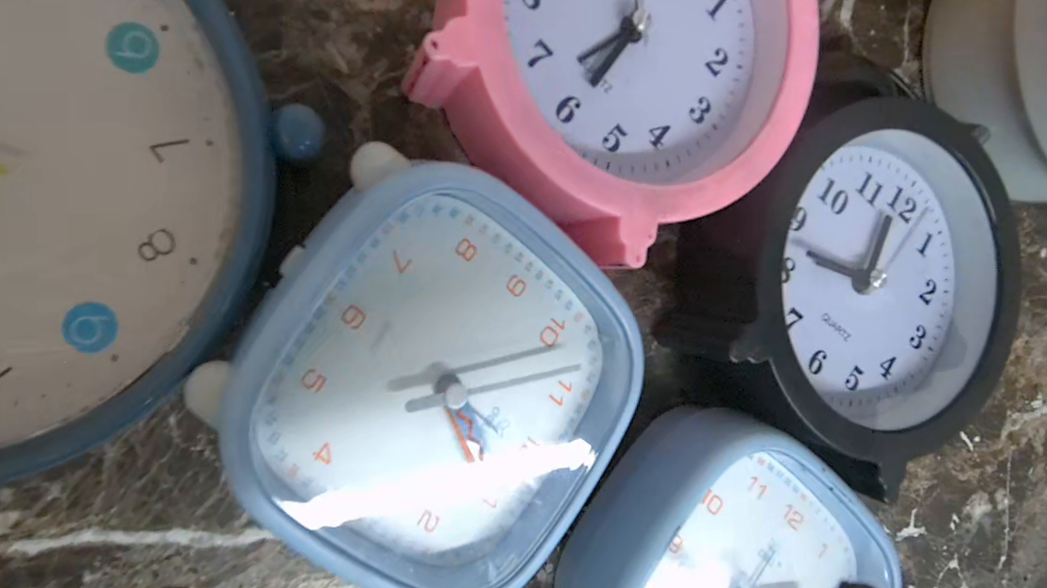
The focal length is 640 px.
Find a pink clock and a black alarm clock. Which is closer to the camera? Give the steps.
Pink clock: at (618, 56), depth ≈ 17.8 cm
Black alarm clock: at (845, 295), depth ≈ 20.3 cm
Depths: 17.8 < 20.3
Closer to the camera: pink clock
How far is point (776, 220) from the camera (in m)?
0.18
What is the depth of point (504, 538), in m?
0.16
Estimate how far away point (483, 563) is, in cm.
16.1
